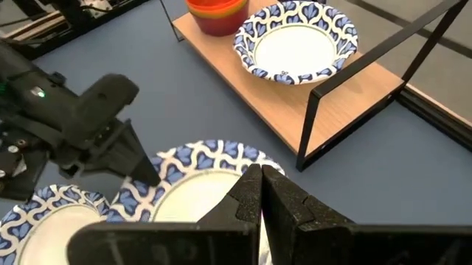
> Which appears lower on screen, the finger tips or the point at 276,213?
The point at 276,213.
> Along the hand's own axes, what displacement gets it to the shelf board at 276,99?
Right 2.0 inches; down 1.1 inches; forward 11.3 inches.
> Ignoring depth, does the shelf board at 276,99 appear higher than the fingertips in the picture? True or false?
True.
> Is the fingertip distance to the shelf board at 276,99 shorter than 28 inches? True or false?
True.
